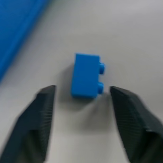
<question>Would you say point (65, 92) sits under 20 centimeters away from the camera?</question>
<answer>yes</answer>
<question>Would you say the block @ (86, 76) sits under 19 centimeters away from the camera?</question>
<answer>yes</answer>
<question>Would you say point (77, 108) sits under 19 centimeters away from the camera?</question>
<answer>yes</answer>
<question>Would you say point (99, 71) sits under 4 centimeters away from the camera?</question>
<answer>no</answer>
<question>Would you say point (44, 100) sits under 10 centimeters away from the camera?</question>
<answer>yes</answer>
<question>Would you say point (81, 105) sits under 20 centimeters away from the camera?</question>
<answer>yes</answer>
